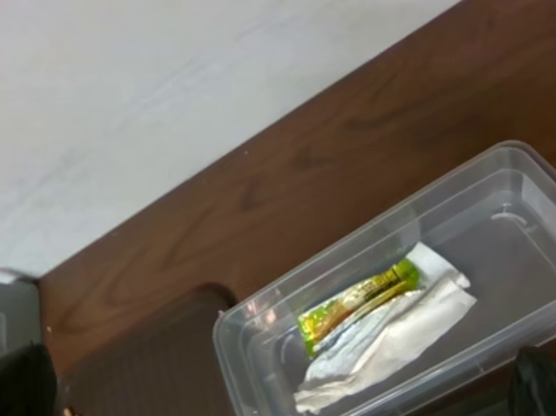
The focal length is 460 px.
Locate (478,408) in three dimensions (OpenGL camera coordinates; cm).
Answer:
(17.1, -17.1, -38.9)

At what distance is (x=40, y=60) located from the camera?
469 millimetres

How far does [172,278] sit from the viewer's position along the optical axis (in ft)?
1.981

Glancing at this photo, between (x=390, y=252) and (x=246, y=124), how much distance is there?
10.81 inches

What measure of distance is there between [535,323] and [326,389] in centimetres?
19.1

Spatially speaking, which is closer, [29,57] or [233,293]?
[29,57]

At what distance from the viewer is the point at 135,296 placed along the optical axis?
61.9 cm

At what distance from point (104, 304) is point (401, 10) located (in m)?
0.548

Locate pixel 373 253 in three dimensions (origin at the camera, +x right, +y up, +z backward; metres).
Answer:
(0.093, -0.045, -0.452)

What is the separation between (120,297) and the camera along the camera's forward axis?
63.1cm

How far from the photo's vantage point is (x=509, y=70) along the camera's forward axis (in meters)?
0.510

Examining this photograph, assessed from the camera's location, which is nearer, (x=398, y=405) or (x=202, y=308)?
(x=398, y=405)

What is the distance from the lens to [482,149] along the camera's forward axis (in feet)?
1.600

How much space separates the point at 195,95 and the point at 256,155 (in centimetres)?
11.6

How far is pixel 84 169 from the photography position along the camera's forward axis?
1.935 ft

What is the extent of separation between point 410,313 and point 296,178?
8.92 inches

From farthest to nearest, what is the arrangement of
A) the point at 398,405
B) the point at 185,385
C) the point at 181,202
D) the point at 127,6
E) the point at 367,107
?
the point at 181,202 → the point at 367,107 → the point at 185,385 → the point at 127,6 → the point at 398,405

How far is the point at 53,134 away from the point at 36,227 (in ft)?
0.559

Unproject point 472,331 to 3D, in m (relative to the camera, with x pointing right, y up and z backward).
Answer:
(0.176, -0.112, -0.415)

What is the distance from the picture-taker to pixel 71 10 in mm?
444

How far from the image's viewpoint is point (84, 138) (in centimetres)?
55.4

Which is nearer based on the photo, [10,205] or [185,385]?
[185,385]

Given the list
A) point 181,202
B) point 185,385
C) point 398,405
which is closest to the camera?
point 398,405
